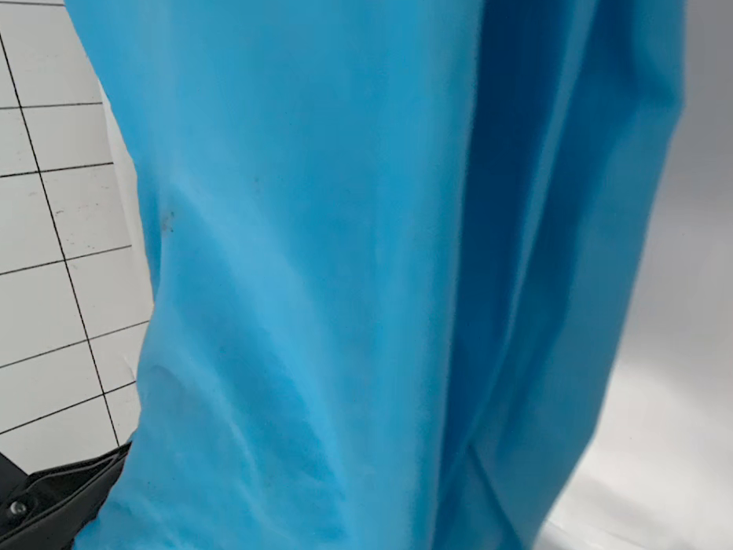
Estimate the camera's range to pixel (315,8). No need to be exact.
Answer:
0.08 m
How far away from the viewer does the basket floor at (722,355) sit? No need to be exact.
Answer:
0.17 m
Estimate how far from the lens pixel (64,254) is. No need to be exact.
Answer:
0.57 m
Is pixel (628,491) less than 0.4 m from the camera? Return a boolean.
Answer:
true
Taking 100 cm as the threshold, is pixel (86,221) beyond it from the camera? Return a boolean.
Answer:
false
